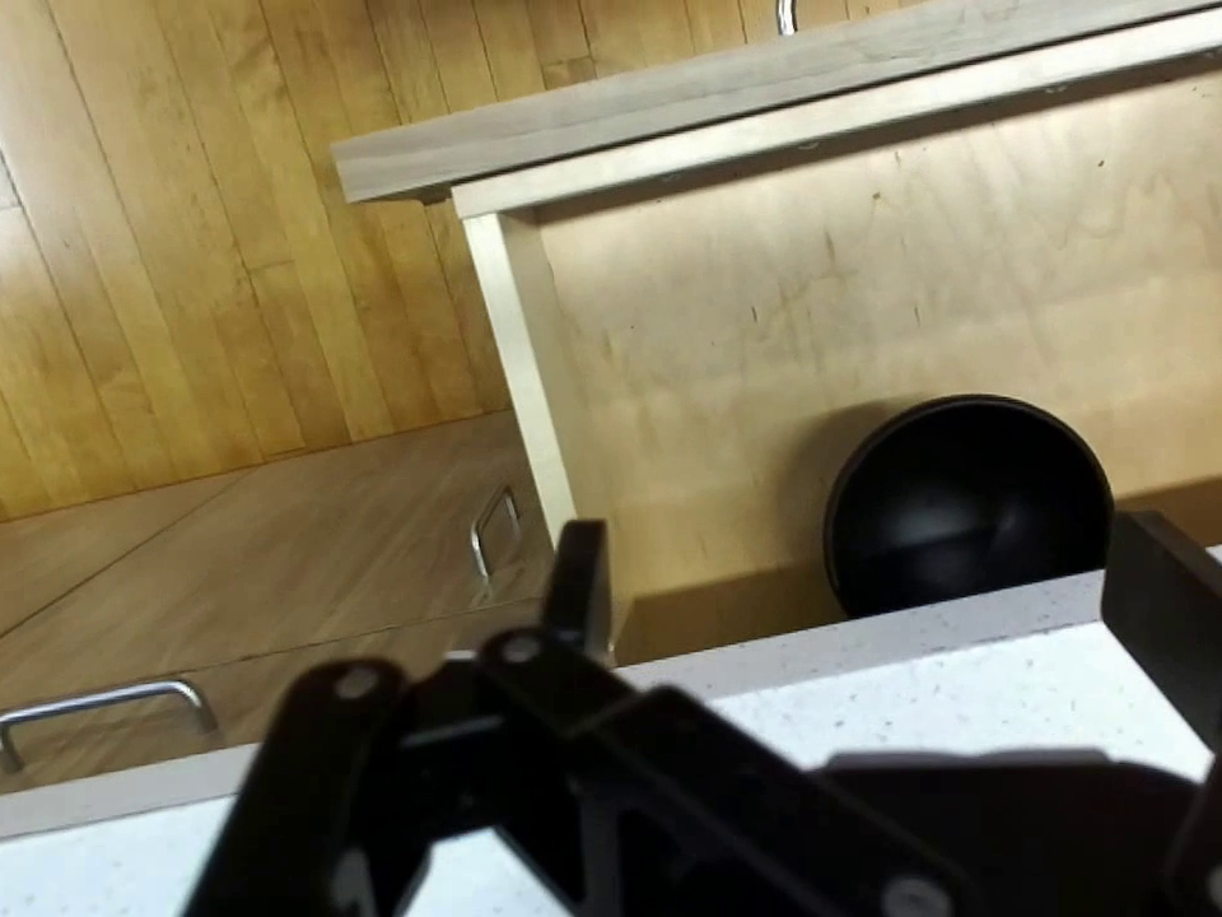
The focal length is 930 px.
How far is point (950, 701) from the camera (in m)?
0.311
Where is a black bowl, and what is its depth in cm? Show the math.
Location: (969, 496)
Endpoints: (824, 523), (1102, 468)
Apparent size = sqrt((1102 - 824)^2 + (523 - 468)^2) = 283 px
True size ≈ 11.5 cm
Distance from the camera = focal length * true size / apparent size = 930 * 11.5 / 283 = 37.8 cm
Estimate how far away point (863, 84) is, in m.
0.306
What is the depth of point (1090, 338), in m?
0.424
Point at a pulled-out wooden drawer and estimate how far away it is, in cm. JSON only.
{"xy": [880, 307], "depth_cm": 42.2}
